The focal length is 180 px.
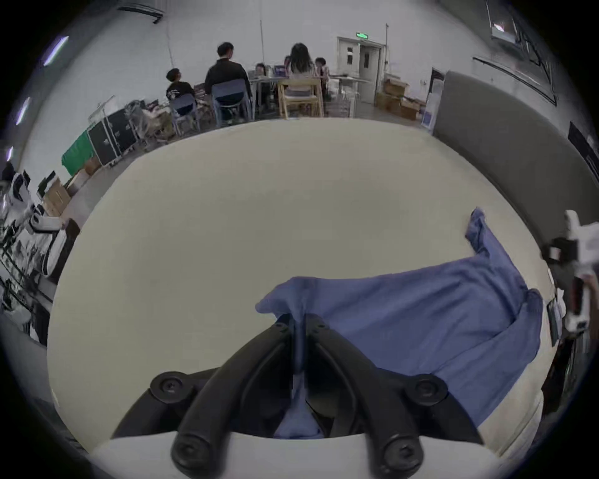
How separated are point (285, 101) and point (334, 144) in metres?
2.094

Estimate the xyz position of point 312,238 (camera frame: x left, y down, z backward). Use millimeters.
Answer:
(-22, -3, -311)

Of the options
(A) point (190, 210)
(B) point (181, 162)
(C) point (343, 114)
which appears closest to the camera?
(A) point (190, 210)

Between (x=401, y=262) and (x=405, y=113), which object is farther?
(x=405, y=113)

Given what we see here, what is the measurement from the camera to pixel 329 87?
120.79 inches

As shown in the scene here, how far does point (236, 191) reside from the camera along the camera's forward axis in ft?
1.327

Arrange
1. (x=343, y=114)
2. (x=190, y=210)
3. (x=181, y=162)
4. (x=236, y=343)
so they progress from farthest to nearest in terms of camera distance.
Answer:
1. (x=343, y=114)
2. (x=181, y=162)
3. (x=190, y=210)
4. (x=236, y=343)

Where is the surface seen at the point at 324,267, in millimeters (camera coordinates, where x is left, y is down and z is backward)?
(-39, 43, -275)

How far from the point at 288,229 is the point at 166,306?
10.17 inches

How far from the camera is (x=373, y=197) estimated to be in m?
0.381

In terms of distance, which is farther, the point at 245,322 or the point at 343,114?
the point at 343,114

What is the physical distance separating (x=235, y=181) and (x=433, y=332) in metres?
0.516

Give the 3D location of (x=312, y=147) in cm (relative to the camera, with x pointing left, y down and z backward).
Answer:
(-4.5, -31.6, -55.2)

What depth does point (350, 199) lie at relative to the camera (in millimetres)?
375

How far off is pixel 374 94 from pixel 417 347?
6903 millimetres

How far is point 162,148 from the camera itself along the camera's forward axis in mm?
761

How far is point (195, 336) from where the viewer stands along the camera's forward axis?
206 mm

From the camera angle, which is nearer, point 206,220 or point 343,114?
point 206,220

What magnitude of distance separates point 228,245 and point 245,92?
2509mm

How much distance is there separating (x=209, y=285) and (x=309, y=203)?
24.9 cm

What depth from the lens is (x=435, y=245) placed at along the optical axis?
293 mm

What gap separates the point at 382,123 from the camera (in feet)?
2.743

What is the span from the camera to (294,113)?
254.4 cm
